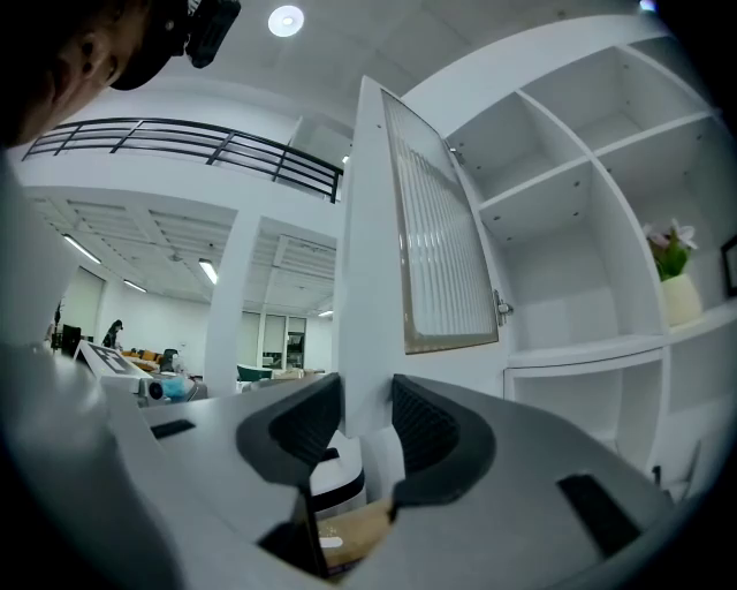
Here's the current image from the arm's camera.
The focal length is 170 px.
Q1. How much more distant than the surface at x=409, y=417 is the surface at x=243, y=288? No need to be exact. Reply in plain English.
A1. The additional distance from the camera to the surface at x=243, y=288, beyond the surface at x=409, y=417, is 109 centimeters.

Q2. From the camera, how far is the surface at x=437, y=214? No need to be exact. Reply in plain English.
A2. The distance between the lens and the surface at x=437, y=214 is 20 centimeters.

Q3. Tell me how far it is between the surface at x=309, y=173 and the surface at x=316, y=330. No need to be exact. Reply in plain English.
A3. The direct distance between the surface at x=309, y=173 and the surface at x=316, y=330 works out to 473 centimeters.

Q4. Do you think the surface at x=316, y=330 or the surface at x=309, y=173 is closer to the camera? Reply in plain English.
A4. Of the surface at x=309, y=173 and the surface at x=316, y=330, the one nearer the lens is the surface at x=309, y=173.

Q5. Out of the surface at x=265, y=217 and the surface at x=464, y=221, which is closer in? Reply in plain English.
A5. Between the surface at x=265, y=217 and the surface at x=464, y=221, the one that comes first in depth is the surface at x=464, y=221.

